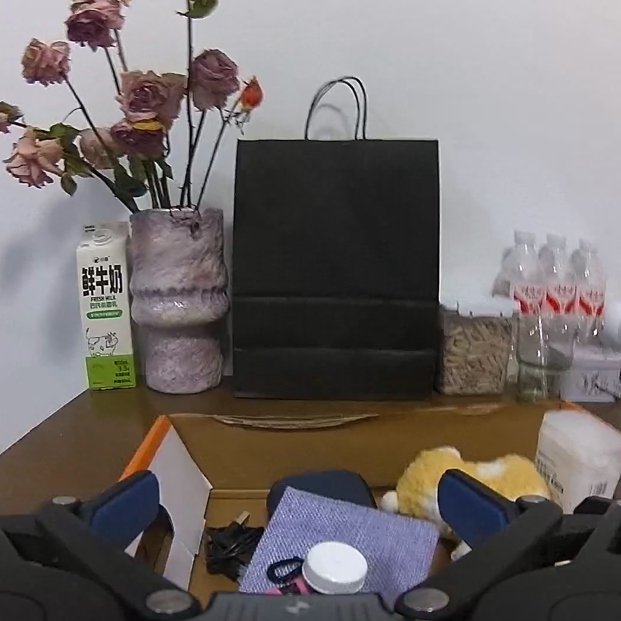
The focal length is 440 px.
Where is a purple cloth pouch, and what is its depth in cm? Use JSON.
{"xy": [361, 530], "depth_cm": 23.6}
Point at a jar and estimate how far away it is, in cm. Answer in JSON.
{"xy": [473, 348], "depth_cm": 54.5}
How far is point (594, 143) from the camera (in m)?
0.55
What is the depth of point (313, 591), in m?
0.19
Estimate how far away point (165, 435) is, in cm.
29.5
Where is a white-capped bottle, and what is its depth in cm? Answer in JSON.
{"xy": [335, 567], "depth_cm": 18.7}
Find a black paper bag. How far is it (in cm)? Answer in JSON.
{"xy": [335, 266], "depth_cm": 52.8}
